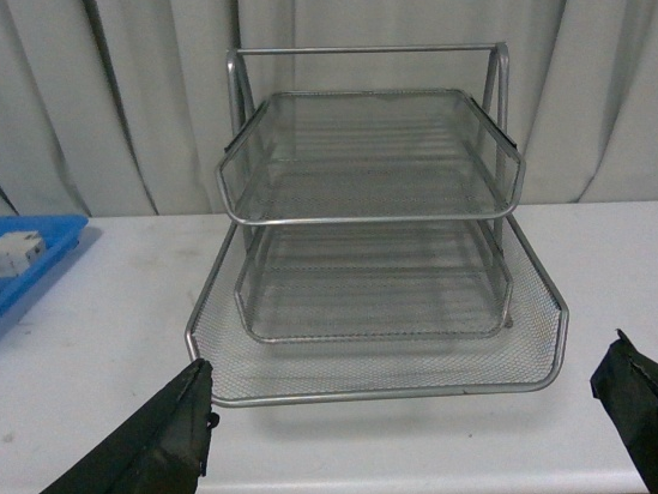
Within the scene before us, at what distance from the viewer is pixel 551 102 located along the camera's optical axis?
2.119ft

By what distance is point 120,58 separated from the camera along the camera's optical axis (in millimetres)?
628

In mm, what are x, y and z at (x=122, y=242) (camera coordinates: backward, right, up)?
(-695, -295, 6)

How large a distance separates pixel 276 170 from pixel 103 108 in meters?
0.259

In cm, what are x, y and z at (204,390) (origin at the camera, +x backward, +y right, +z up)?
(-9.7, -2.5, -2.9)

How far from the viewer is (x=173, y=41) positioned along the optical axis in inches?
24.60

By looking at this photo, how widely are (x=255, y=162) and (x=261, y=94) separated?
15.8 cm

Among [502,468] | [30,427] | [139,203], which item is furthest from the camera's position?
[139,203]

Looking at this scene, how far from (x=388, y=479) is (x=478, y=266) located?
0.303 m

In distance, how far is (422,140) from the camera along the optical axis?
687 mm

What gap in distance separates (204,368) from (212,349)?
25.0cm

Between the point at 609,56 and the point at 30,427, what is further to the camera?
the point at 609,56

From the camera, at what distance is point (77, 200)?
74.1 centimetres

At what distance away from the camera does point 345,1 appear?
0.594 meters

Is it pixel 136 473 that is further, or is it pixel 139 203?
pixel 139 203

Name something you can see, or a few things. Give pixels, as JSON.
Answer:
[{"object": "rack", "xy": [373, 217]}]

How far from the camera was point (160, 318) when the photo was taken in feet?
1.789

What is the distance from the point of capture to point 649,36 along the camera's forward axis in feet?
1.876
